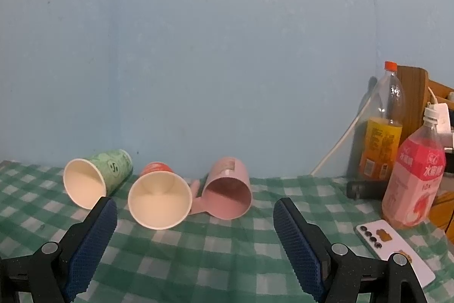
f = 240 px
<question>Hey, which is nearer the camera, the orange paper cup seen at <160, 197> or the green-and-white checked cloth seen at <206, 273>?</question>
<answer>The green-and-white checked cloth</answer>
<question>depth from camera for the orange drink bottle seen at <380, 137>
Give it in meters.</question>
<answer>0.360 meters</answer>
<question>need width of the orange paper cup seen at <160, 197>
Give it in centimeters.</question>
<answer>8.9 centimeters</answer>
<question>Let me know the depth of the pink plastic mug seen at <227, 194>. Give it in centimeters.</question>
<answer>38.1 centimeters</answer>
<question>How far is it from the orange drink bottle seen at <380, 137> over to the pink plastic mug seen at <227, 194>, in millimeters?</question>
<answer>324 millimeters</answer>
